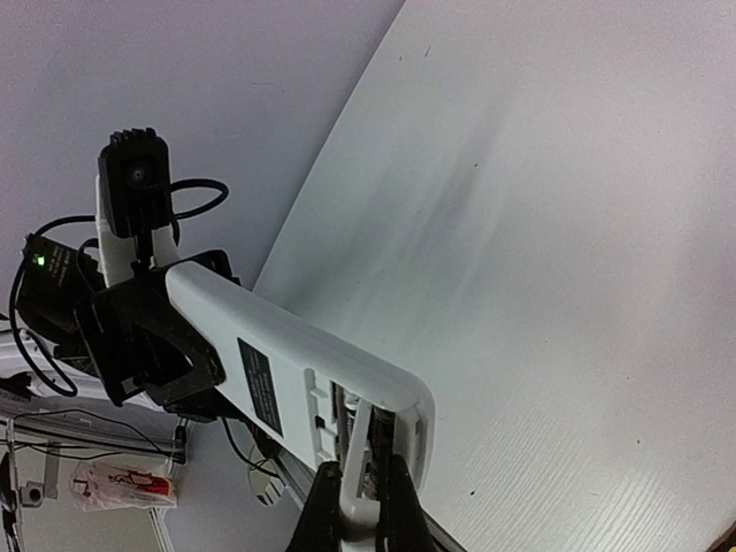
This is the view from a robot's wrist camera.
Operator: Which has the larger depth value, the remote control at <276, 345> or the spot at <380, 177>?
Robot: spot at <380, 177>
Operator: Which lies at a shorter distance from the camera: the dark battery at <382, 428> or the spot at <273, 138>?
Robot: dark battery at <382, 428>
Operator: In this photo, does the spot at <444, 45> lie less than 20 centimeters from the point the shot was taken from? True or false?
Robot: false
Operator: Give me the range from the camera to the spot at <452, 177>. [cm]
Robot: 43.3
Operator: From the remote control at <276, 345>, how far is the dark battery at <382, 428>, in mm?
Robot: 41
